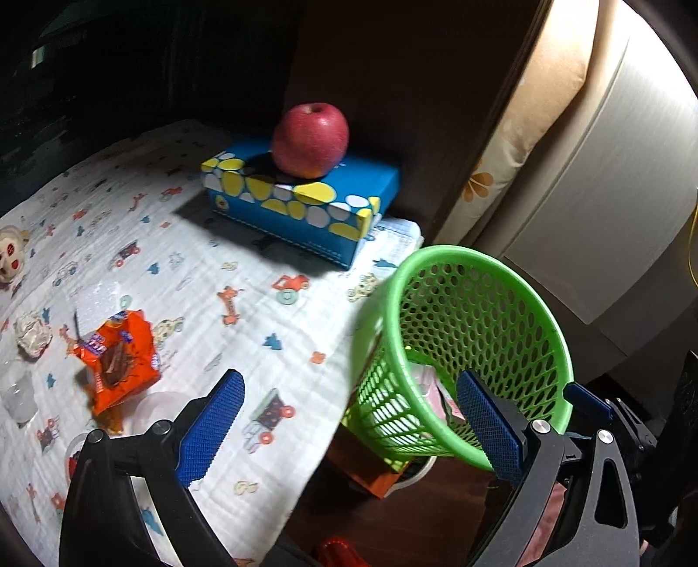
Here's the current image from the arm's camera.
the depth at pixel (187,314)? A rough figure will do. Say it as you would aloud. Twenty-four centimetres.
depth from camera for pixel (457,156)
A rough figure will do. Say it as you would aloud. Thirty centimetres.
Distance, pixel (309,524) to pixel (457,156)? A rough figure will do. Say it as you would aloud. Eighty-nine centimetres.
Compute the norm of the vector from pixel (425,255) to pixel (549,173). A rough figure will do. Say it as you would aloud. Forty-seven centimetres.
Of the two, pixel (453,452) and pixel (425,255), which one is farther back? Pixel (425,255).
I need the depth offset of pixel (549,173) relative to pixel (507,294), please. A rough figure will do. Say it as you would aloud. Ten centimetres.
